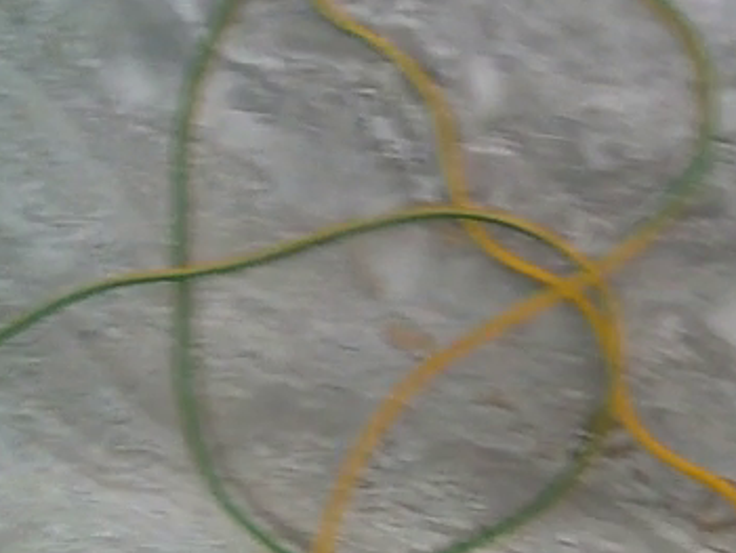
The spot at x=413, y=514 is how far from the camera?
13.4 centimeters, roughly.
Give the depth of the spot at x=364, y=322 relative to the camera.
It's roughly 13.9 centimeters from the lens.
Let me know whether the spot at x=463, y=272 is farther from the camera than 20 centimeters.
no
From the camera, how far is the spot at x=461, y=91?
It's roughly 14.2 centimeters from the lens.
